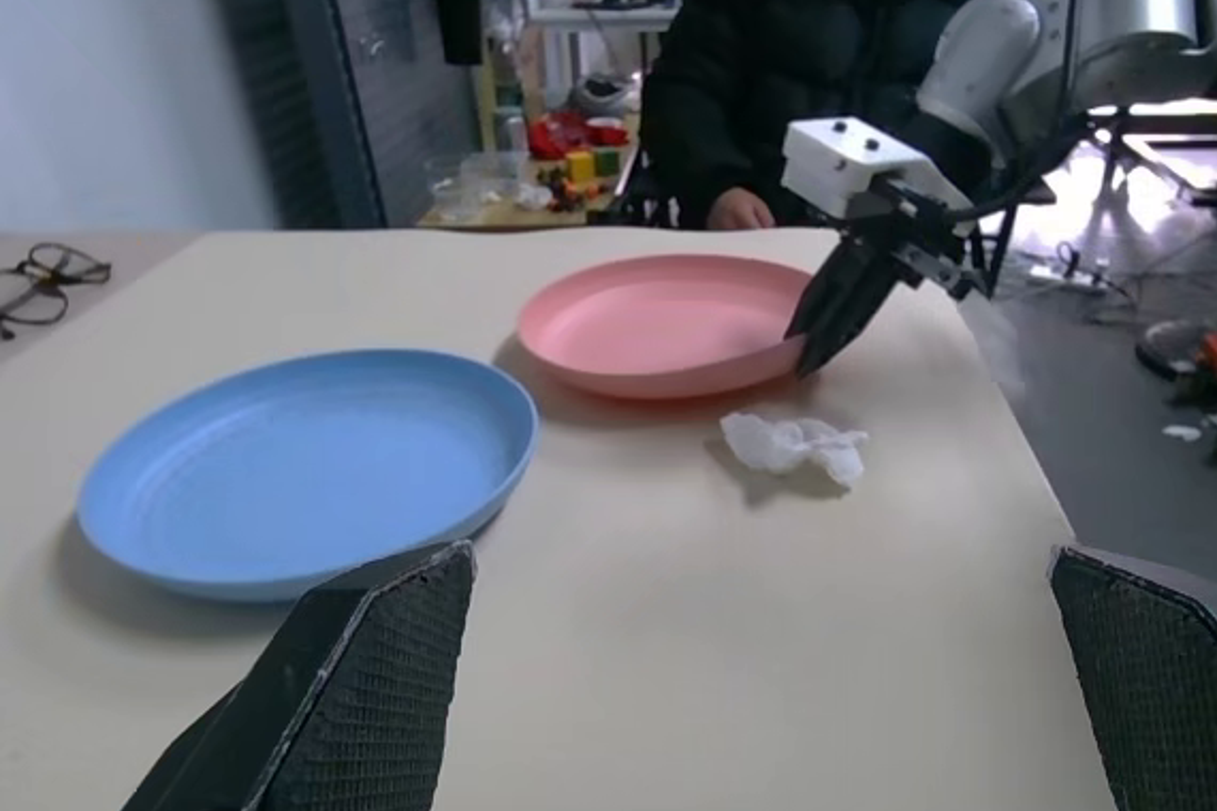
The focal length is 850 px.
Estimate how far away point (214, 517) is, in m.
0.349
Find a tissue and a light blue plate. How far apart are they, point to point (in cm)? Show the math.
Tissue: at (776, 447), depth ≈ 37.0 cm
Light blue plate: at (295, 472), depth ≈ 37.7 cm
Difference across the image ≈ 21.4 cm
Depth difference = 37.7 - 37.0 = 0.7 cm
Distance = sqrt(difference across the image^2 + depth difference^2) = sqrt(21.4^2 + 0.7^2) = 21.4 cm
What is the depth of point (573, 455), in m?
0.394
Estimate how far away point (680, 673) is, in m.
0.279
